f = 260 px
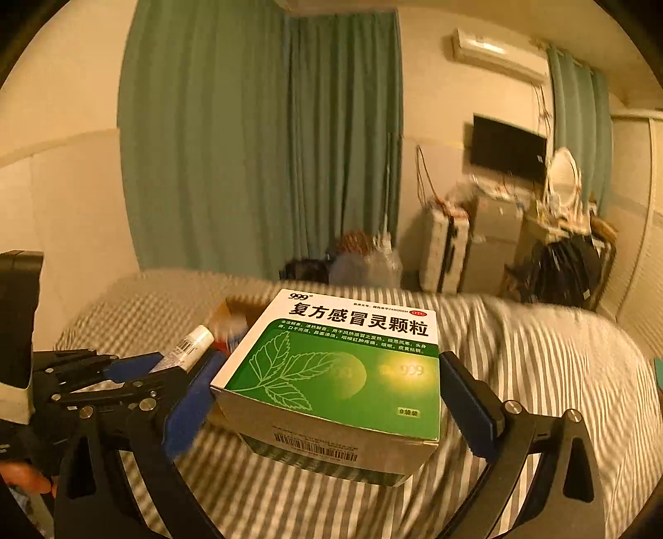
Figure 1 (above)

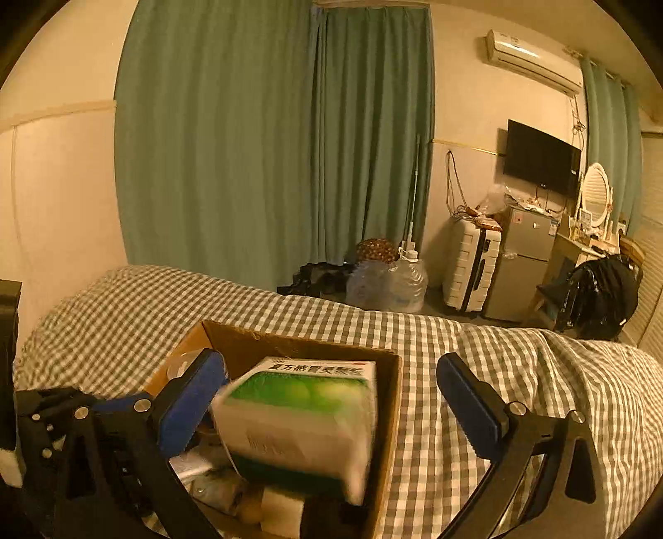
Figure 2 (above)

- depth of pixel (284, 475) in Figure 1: 9.7 inches
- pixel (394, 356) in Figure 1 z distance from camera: 3.9 inches
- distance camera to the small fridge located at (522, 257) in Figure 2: 51.2 inches
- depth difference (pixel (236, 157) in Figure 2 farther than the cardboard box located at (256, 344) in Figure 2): 31.0 inches
